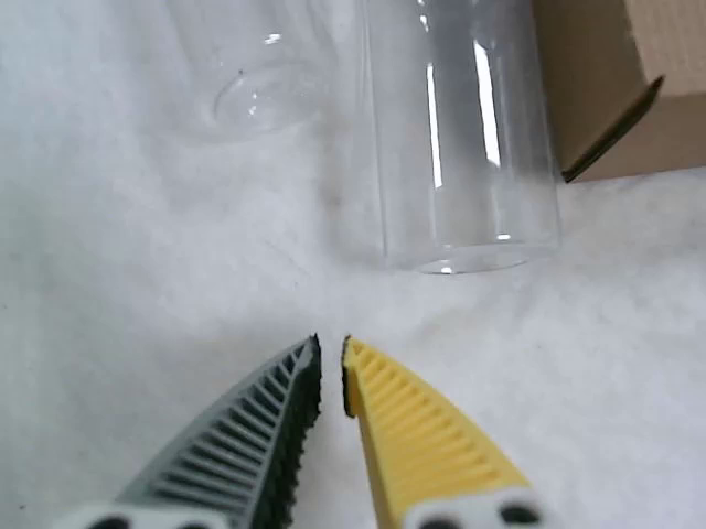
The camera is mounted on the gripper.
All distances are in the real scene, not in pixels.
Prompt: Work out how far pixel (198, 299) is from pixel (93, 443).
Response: approx. 5.3cm

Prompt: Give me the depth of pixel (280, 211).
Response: approx. 15.4cm

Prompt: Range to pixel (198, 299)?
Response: approx. 15.4cm

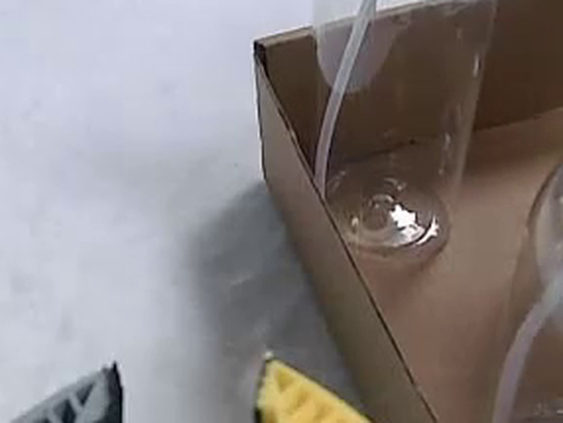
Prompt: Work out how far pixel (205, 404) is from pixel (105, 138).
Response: approx. 10.5cm

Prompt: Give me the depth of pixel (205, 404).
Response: approx. 24.7cm

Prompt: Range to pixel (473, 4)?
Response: approx. 21.1cm

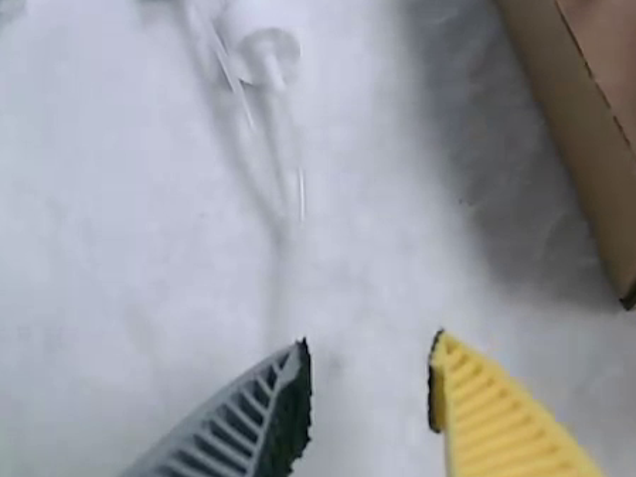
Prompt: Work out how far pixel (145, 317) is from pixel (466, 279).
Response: approx. 9.2cm

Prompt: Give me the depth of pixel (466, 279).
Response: approx. 17.6cm

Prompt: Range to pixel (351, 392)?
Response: approx. 17.0cm

